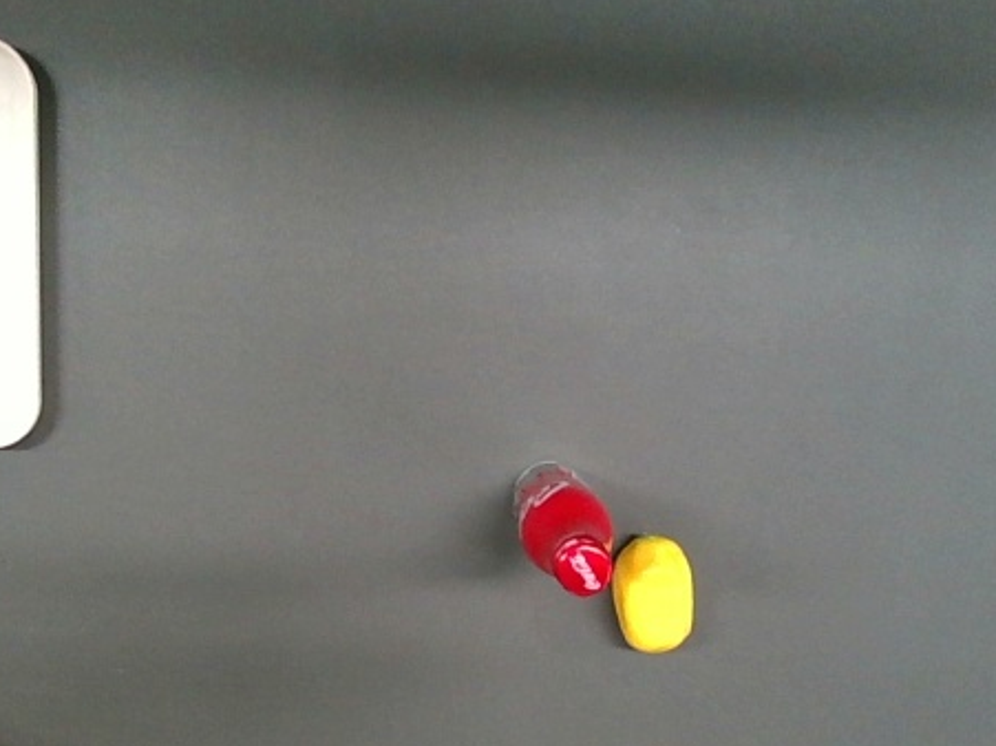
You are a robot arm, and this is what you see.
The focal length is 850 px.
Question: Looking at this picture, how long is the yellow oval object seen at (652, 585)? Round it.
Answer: Looks like 8 cm.

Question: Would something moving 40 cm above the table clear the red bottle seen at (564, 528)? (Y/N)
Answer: Y

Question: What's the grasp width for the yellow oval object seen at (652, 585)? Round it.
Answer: roughly 5 cm

